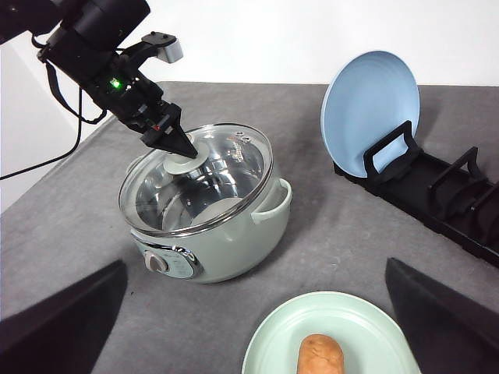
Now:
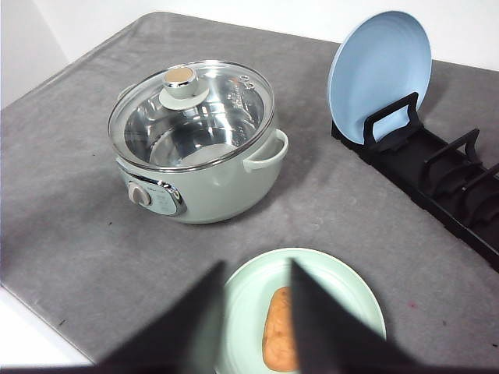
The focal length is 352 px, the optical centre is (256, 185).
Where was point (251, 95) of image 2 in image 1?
[249, 148]
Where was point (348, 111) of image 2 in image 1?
[346, 148]
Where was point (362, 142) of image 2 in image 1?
[365, 176]
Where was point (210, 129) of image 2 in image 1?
[216, 186]
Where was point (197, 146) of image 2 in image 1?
[206, 204]
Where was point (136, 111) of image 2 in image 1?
[144, 182]
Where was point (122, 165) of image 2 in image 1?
[137, 236]
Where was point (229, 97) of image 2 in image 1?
[229, 153]
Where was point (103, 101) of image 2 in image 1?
[114, 173]
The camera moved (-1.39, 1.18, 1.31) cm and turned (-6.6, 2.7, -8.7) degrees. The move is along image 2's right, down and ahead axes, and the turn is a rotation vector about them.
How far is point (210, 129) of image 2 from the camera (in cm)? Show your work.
Same point in image 1: (216, 186)
Lens distortion: small
With the camera's turn undone = (216, 186) rotated by (6.6, -2.7, 8.7) degrees = (202, 138)
Shift in y = 138 - 129 = 9 px, too small to triangulate
Depth ~ 60.9 cm
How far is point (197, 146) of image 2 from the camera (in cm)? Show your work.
Same point in image 1: (206, 204)
Lens distortion: small
With the camera's turn undone = (206, 204) rotated by (6.6, -2.7, 8.7) degrees = (190, 154)
Shift in y = 154 - 146 = 8 px, too small to triangulate
Depth ~ 61.8 cm
